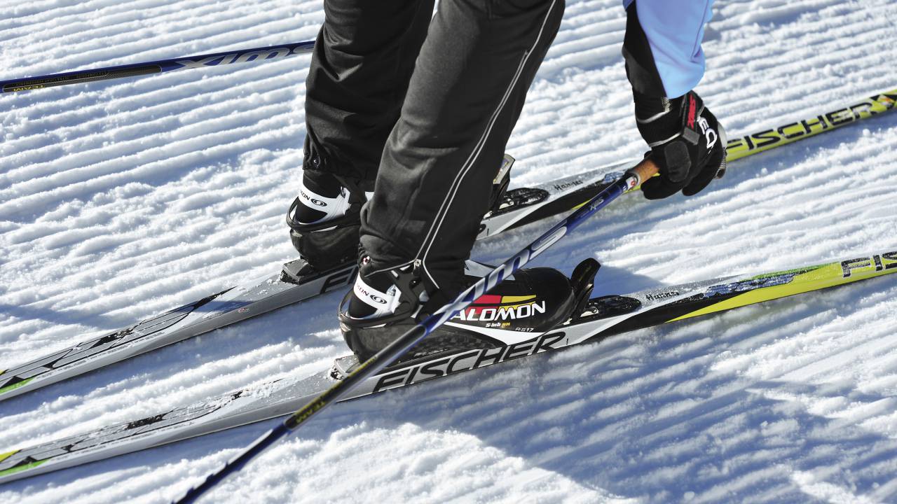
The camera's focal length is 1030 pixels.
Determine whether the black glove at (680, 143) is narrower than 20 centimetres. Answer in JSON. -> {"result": true}
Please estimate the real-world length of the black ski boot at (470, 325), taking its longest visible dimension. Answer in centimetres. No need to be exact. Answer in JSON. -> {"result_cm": 30}
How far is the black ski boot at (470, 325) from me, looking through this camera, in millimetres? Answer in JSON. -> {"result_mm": 1224}
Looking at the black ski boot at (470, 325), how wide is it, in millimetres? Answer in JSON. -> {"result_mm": 105}
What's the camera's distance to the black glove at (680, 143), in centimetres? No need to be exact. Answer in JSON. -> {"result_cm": 120}
